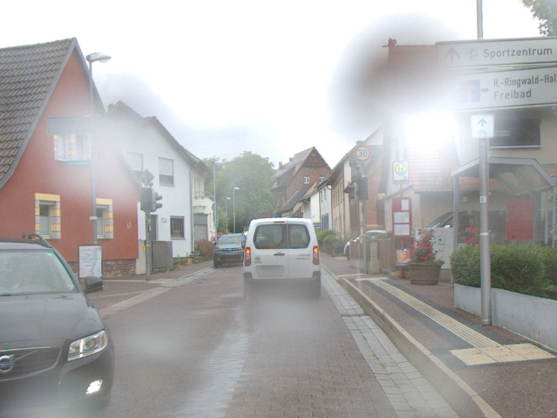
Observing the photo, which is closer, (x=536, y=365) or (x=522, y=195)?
(x=536, y=365)

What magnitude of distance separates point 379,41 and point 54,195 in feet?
58.8

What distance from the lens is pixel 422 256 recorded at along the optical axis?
17950 mm

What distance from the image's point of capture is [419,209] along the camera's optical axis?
2562 cm

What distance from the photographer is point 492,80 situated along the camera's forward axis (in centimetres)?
990

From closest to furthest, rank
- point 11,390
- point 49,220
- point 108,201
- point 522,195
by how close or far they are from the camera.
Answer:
point 11,390
point 522,195
point 49,220
point 108,201

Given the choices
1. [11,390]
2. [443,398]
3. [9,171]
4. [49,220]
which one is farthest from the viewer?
[49,220]

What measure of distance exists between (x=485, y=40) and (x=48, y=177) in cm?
1848

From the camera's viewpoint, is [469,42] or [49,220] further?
[49,220]

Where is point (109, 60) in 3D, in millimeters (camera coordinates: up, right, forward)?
(4042, -4815, 22117)

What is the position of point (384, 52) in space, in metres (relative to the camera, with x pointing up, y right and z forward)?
(1.98, 1.42, 10.12)

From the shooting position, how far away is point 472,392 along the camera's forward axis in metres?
6.21

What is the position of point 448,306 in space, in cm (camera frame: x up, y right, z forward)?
(-152, 277, 1218)

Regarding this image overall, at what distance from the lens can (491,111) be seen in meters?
11.9

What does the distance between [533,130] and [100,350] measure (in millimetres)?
22078

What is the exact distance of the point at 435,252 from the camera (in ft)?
67.5

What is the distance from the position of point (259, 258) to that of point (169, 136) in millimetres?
27641

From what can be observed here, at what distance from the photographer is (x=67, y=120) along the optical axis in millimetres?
22121

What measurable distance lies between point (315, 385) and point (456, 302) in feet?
20.0

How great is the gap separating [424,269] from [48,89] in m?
14.4

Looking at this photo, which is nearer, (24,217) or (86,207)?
(24,217)

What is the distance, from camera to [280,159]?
54.7ft

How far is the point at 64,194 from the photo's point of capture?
2613 centimetres
